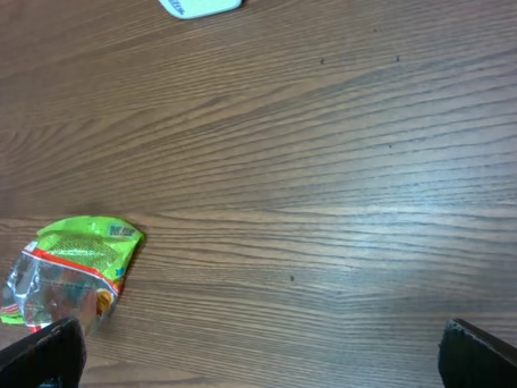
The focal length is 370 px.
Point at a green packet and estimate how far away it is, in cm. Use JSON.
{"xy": [65, 279], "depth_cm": 37.7}
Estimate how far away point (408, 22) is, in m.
0.314
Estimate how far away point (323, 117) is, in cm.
33.6
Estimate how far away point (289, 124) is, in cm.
34.9
